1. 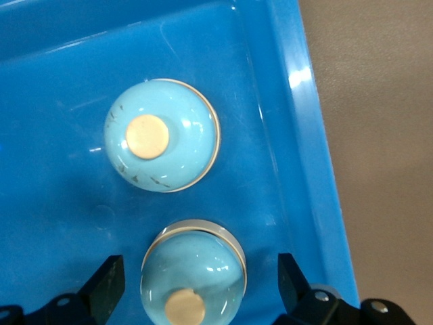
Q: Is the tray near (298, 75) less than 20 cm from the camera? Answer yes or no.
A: Yes.
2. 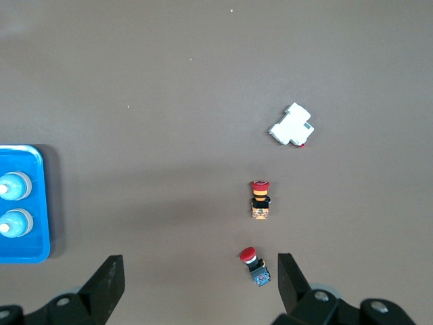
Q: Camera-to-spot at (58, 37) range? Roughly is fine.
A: From where the picture was taken, the spot at (58, 37) is about 55 cm away.
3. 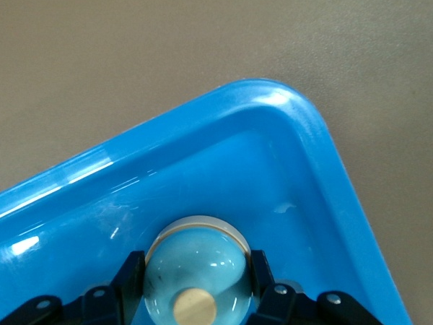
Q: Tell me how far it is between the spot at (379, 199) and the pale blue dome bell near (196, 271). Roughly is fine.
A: The actual distance between the spot at (379, 199) and the pale blue dome bell near (196, 271) is close to 11 cm.
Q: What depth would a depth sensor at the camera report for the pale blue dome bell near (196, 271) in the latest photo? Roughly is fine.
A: The pale blue dome bell near (196, 271) in the latest photo is at a depth of 13 cm.
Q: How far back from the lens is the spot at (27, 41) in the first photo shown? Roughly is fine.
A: The camera is separated from the spot at (27, 41) in the first photo shown by 15 cm.
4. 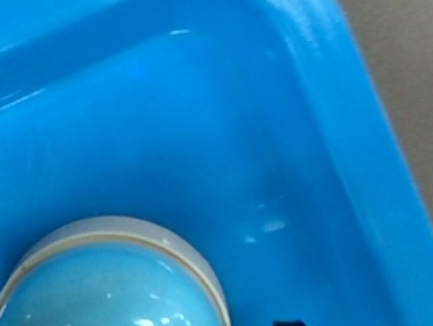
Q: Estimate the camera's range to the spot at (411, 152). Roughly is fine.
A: Looking through the camera, the spot at (411, 152) is about 18 cm away.
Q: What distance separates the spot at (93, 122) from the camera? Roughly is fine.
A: The spot at (93, 122) appears at a camera distance of 17 cm.
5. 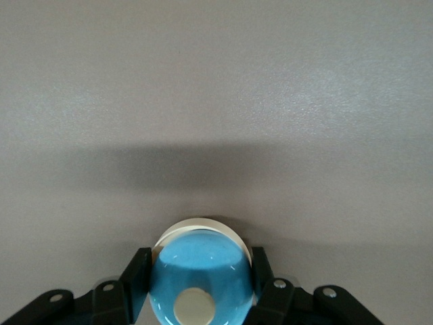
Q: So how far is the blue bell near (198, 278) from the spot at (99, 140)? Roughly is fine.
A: The estimated distance from the spot at (99, 140) to the blue bell near (198, 278) is 11 cm.
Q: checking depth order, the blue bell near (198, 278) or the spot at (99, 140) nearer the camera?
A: The nearer to the camera, of the blue bell near (198, 278) and the spot at (99, 140), is the blue bell near (198, 278).
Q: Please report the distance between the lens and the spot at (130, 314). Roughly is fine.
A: The camera sees the spot at (130, 314) at a depth of 12 cm.
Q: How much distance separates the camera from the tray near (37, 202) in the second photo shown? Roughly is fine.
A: The distance from the camera to the tray near (37, 202) in the second photo shown is 59 cm.
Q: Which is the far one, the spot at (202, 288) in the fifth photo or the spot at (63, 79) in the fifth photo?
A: Of the spot at (202, 288) in the fifth photo and the spot at (63, 79) in the fifth photo, the more distant from the viewpoint is the spot at (63, 79) in the fifth photo.
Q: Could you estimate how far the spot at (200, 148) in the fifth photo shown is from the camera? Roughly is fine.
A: Seen from the camera, the spot at (200, 148) in the fifth photo shown lies at a depth of 16 cm.
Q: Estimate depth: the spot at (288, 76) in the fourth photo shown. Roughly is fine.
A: The spot at (288, 76) in the fourth photo shown lies at roughly 14 cm from the camera.
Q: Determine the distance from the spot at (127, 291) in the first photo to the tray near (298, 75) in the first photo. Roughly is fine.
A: Between the spot at (127, 291) in the first photo and the tray near (298, 75) in the first photo, the distance is 17 cm.
